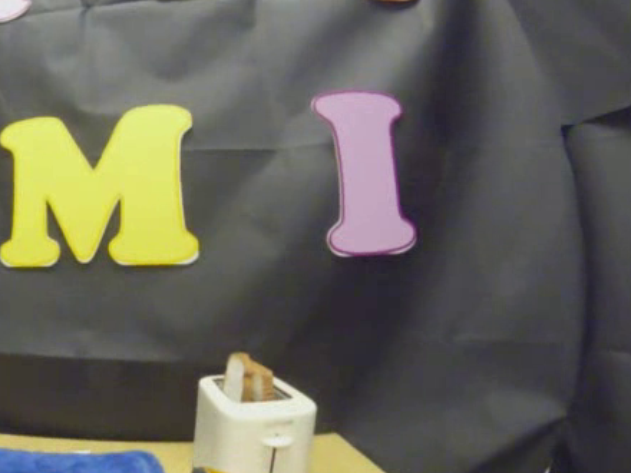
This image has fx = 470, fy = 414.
what depth is pixel (347, 331) at
A) 81.2 cm
B) 38.6 cm
C) 56.0 cm
D) 117.7 cm
=> A) 81.2 cm
I want to know how far pixel (353, 215) is from the camera.
A) 28.3 cm
B) 81.3 cm
C) 16.7 cm
D) 48.0 cm
=> B) 81.3 cm
Quick check: how far is pixel (347, 331) from pixel (425, 306)?
A) 15.2 cm
B) 70.7 cm
C) 32.7 cm
D) 152.5 cm
=> A) 15.2 cm
What distance separates pixel (313, 390) from the camera?
A) 203.3 cm
B) 80.1 cm
C) 127.6 cm
=> B) 80.1 cm
Pixel (95, 80) nearer to the lens than pixel (303, 404)?
A) No
B) Yes
=> A) No
What's the depth to pixel (425, 306)?
A) 19.2 cm
B) 82.9 cm
C) 172.0 cm
D) 39.9 cm
=> B) 82.9 cm
How far into the scene is pixel (438, 155), counting from the camera?
A) 129.6 cm
B) 298.4 cm
C) 85.4 cm
D) 196.7 cm
=> C) 85.4 cm
